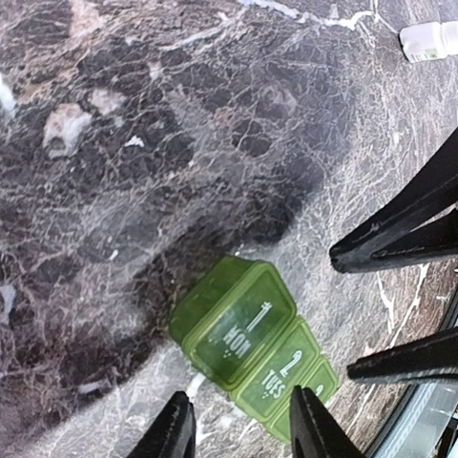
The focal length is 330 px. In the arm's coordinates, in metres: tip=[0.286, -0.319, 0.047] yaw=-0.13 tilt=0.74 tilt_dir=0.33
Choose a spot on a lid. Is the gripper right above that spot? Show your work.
Lid: pixel (455, 35)
Where the gripper would land: (228, 393)
Gap right in the picture ≈ 0.185 m
Gap up in the picture ≈ 0.181 m
Picture right, in the arm's axes = (cos(yaw), sin(yaw)) = (cos(-0.13), sin(-0.13)) = (0.992, -0.130)
Picture up, in the arm's axes = (-sin(yaw), cos(yaw)) = (0.130, 0.992)
Move = gap right × picture right + gap up × picture up = 0.185 × (0.992, -0.130) + 0.181 × (0.130, 0.992) = (0.207, 0.156) m
Goal = tip + move = (0.286, -0.319) + (0.207, 0.156) = (0.493, -0.163) m
Length of the move = √(0.207² + 0.156²) = 0.259 m
Lined up (within 0.02 m)? 0.259 ≥ 0.02, so no
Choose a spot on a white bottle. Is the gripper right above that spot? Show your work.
White bottle: pixel (433, 40)
Where the gripper would land: (228, 393)
Gap right in the picture ≈ 0.184 m
Gap up in the picture ≈ 0.179 m
Picture right, in the arm's axes = (cos(yaw), sin(yaw)) = (cos(-0.13), sin(-0.13)) = (0.992, -0.130)
Picture up, in the arm's axes = (-sin(yaw), cos(yaw)) = (0.130, 0.992)
Move = gap right × picture right + gap up × picture up = 0.184 × (0.992, -0.130) + 0.179 × (0.130, 0.992) = (0.206, 0.154) m
Goal = tip + move = (0.286, -0.319) + (0.206, 0.154) = (0.492, -0.165) m
Length of the move = √(0.206² + 0.154²) = 0.257 m
Lined up (within 0.02 m)? 0.257 ≥ 0.02, so no
